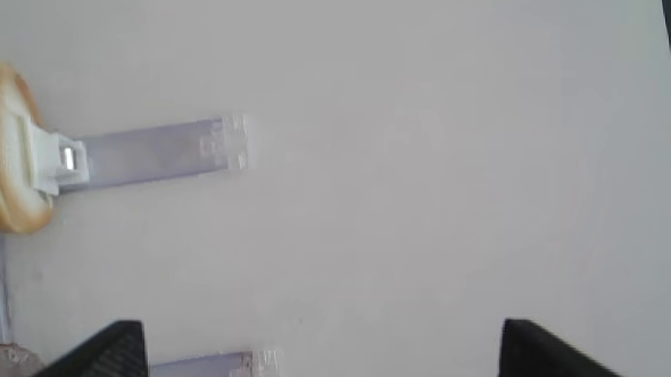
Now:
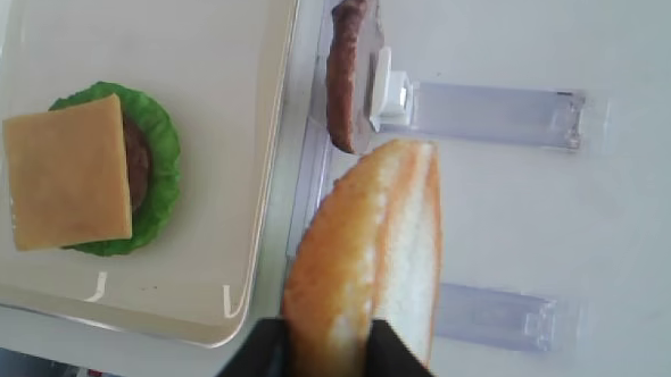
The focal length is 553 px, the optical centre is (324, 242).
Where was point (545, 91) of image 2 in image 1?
[217, 353]
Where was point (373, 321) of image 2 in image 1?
moved
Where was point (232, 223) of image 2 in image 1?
out of view
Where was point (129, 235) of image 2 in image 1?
out of view
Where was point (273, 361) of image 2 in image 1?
on the gripper
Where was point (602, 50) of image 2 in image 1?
[255, 304]
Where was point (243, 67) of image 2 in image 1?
out of view
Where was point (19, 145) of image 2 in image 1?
out of view
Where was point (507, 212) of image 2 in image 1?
out of view
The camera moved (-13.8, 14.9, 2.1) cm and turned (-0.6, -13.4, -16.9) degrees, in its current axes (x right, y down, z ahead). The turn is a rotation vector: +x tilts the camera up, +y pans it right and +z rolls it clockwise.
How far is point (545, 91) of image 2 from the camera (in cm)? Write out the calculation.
In image 1: (217, 353)
Lens distortion: small
With the camera's turn undone = (217, 353) rotated by (0.6, 13.4, 16.9) degrees = (320, 328)
Disparity in y = 328 - 91 = 237 px
Pixels from centre = 328 - 242 = 86 px
Depth = (focal length * move down - pixels from centre * move ahead) / disparity = (553 * 14.9 - 86 * 2.1) / 237 = (8239.7 - 180.6) / 237 = 8059.1 / 237 = 34.0 cm
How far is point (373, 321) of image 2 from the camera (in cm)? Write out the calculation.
In image 1: it moved, so can't triangulate
Depth: about 11.6 cm
